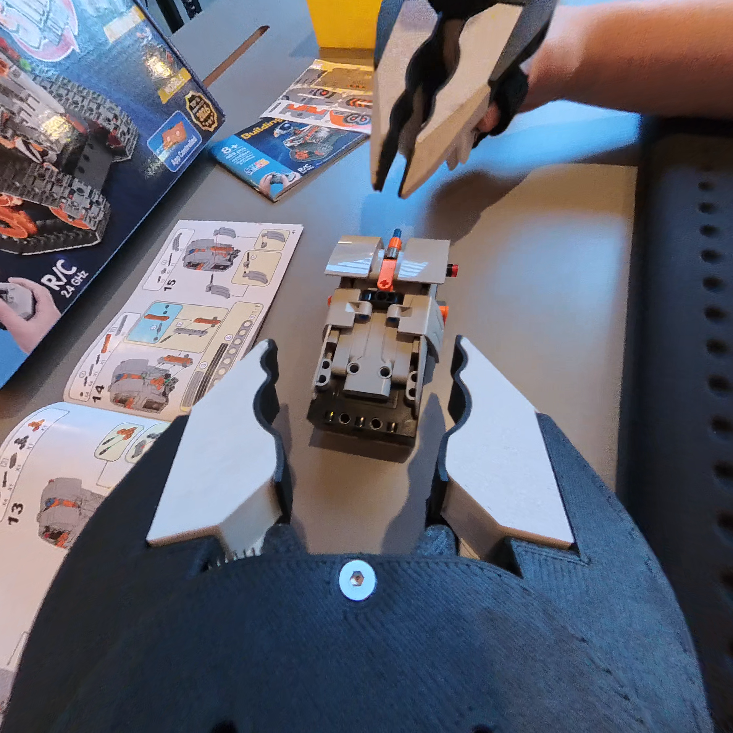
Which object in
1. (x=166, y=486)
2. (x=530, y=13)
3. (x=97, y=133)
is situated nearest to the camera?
(x=166, y=486)

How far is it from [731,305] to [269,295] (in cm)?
28.2

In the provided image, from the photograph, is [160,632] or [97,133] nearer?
[160,632]

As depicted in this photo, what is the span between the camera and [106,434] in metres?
0.187

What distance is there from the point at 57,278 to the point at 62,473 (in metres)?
0.141

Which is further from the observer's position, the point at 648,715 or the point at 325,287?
the point at 325,287

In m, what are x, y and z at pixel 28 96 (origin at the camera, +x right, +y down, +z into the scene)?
(-0.226, -0.181, 0.206)

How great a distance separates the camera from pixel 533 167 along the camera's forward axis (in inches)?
10.41

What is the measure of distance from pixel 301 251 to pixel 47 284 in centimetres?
18.0

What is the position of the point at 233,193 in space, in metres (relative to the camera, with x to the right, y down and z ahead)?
(-0.130, -0.170, 0.301)

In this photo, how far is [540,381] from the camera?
184 millimetres

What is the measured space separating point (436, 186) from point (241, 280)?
0.185 metres

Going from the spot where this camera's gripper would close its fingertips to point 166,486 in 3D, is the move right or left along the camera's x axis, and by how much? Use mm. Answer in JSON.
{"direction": "left", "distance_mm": 44}

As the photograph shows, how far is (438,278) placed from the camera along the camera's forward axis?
0.159 metres

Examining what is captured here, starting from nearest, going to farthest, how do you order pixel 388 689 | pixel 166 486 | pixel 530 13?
pixel 388 689
pixel 166 486
pixel 530 13

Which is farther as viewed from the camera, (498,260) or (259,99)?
(259,99)

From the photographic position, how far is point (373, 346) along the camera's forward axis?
6.33 inches

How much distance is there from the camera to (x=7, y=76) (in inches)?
7.79

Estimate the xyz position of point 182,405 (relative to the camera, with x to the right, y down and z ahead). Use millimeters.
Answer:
(-118, 25, 198)

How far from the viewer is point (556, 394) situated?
18.0 centimetres

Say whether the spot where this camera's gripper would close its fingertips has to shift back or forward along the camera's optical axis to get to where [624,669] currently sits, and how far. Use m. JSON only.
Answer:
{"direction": "back", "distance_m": 0.109}

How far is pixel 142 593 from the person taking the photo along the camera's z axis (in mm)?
52

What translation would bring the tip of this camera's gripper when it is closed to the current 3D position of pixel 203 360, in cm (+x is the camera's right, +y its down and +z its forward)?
(-11.1, 1.0, 5.7)

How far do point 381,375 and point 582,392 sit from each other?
0.120 m

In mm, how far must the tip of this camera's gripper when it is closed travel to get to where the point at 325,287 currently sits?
100

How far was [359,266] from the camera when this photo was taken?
0.168m

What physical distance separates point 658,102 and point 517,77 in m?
0.144
